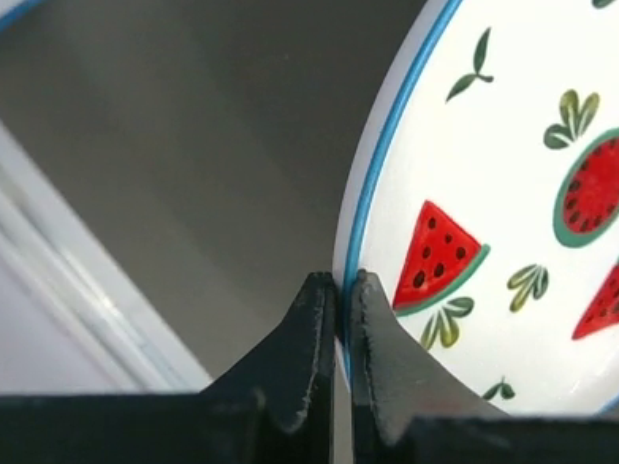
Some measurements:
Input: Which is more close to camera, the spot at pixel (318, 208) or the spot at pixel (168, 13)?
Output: the spot at pixel (168, 13)
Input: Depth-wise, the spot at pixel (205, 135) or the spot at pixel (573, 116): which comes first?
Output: the spot at pixel (573, 116)
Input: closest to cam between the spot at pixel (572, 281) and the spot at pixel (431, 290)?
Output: the spot at pixel (431, 290)
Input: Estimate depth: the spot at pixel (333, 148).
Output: 0.242 m
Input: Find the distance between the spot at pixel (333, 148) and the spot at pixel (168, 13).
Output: 0.078 m
